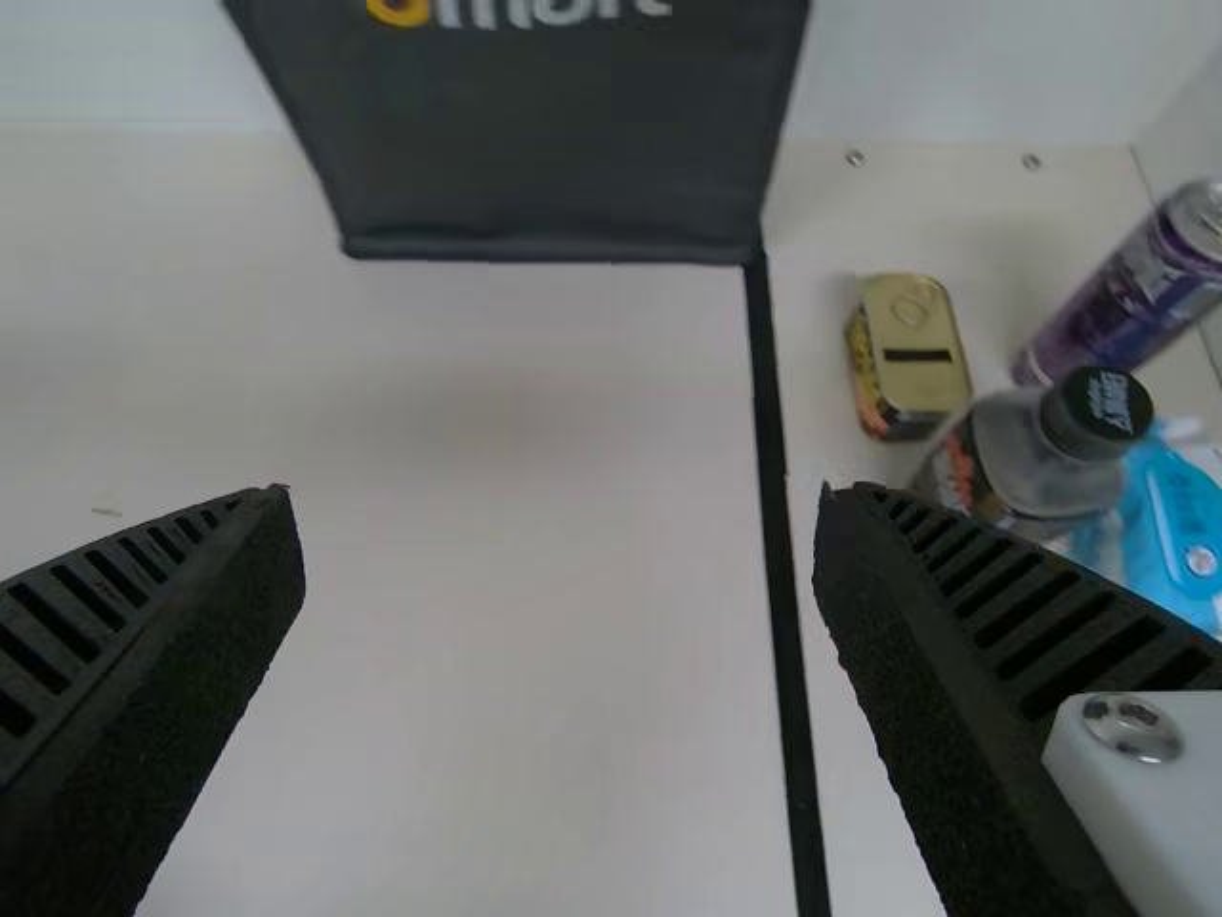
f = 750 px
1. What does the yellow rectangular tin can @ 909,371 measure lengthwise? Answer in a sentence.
The estimated length of the yellow rectangular tin can @ 909,371 is 11.0 centimetres.
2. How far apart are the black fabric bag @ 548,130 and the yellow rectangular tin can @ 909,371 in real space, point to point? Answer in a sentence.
A string stretched from the black fabric bag @ 548,130 to the yellow rectangular tin can @ 909,371 would measure 26.2 centimetres.
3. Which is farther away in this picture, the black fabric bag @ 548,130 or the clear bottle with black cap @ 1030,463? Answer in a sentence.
Between the black fabric bag @ 548,130 and the clear bottle with black cap @ 1030,463, the object deeper in the scene is the black fabric bag.
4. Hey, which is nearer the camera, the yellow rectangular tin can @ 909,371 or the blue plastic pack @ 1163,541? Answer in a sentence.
In this photo, of the yellow rectangular tin can @ 909,371 and the blue plastic pack @ 1163,541, the one closer to the camera is the blue plastic pack.
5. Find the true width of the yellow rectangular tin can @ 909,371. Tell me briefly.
The yellow rectangular tin can @ 909,371 measures 6.8 centimetres across.
